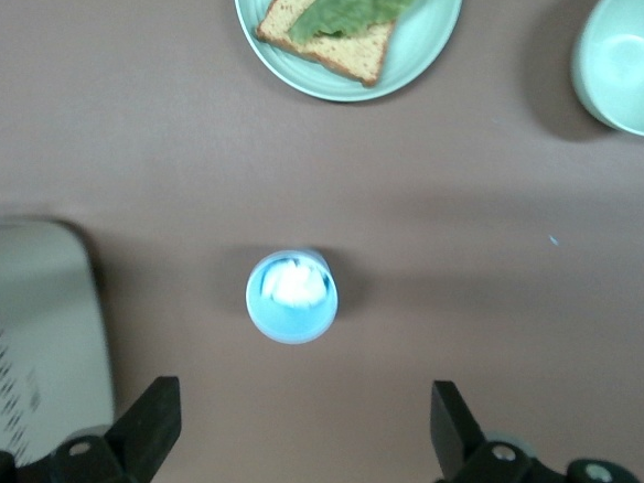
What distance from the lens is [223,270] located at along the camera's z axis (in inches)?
17.46

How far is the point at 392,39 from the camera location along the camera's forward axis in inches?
15.22

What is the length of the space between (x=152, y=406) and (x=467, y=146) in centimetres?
36.5

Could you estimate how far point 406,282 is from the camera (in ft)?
1.43

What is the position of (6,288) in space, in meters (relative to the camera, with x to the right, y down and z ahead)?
(-0.242, 0.036, 0.331)

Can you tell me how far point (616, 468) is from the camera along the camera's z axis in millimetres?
95

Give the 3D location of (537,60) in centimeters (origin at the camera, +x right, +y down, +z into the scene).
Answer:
(20.1, -16.9, 39.0)

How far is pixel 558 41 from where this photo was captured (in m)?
0.39

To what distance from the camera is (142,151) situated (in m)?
0.42

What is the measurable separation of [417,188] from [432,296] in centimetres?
11.2

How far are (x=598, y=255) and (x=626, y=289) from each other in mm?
48

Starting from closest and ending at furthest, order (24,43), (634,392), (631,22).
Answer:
(631,22) < (24,43) < (634,392)

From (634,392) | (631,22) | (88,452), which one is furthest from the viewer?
(634,392)

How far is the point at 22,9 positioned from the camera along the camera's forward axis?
0.41 meters

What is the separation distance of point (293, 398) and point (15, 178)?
0.37 m

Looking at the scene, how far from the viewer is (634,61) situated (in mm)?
377

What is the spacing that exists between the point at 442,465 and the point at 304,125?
33.8 centimetres

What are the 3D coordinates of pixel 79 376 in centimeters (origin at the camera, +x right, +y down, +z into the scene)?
(-22.6, 12.6, 40.2)

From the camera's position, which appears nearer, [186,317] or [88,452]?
[88,452]

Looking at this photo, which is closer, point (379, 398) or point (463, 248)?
point (463, 248)

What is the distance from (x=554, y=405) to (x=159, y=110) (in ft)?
1.67

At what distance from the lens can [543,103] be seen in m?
0.40
